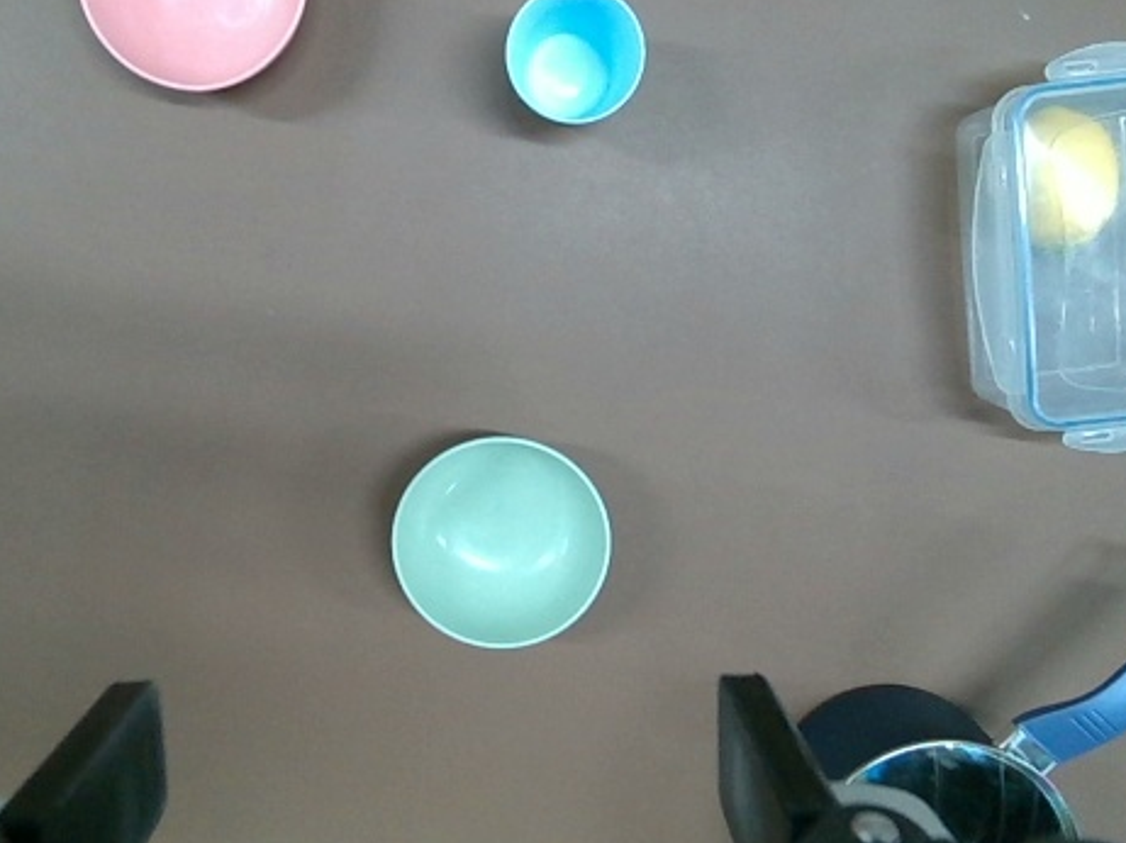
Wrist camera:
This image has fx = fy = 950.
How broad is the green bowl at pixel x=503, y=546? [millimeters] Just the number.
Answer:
138
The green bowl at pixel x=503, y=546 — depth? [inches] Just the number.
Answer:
24.7
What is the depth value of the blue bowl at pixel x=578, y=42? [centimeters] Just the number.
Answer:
58.6
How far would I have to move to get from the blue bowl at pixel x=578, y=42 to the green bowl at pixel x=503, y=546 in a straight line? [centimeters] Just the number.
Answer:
32.9
